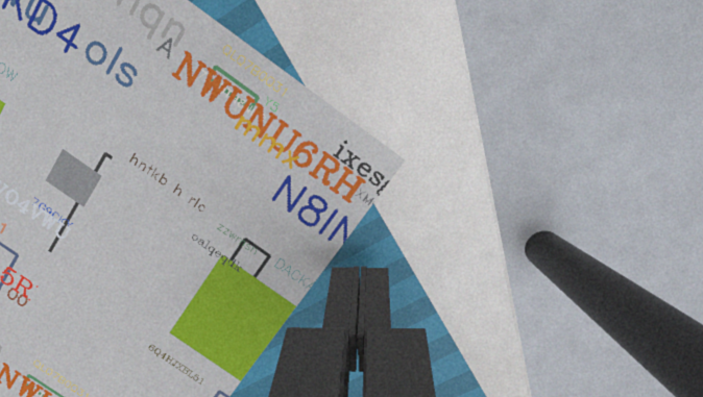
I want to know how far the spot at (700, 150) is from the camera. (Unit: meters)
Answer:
Approximately 0.756 meters.
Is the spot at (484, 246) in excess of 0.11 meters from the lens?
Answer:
Yes
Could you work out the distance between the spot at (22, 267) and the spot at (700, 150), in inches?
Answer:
It comes to 44.0 inches.
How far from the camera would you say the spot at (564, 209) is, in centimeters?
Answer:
Depth: 81.5 centimeters.
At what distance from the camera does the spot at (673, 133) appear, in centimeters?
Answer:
75.7 centimeters from the camera.
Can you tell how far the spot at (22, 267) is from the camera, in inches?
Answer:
Roughly 7.3 inches from the viewpoint.
